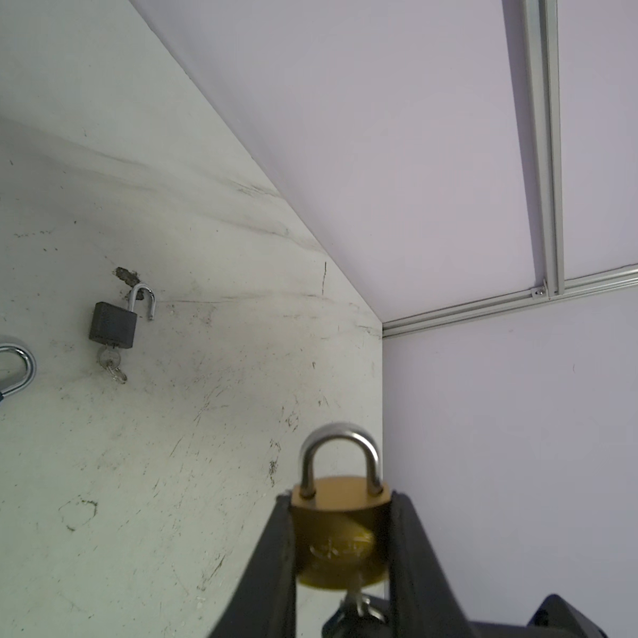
Q: If I tell someone to run a cable straight from the camera to one object, which needs more cable, the black padlock at (115,322) or the brass padlock at (338,506)?
A: the black padlock
Q: If someone meant to list the brass padlock at (338,506) and the black padlock at (115,322) from left to right but mistakenly went right to left, which would they name first, the black padlock at (115,322) or the brass padlock at (338,506)?
A: the brass padlock
Q: Sweeping your eyes across from the right edge, would the black padlock at (115,322) be seen before or after the midpoint?
A: after
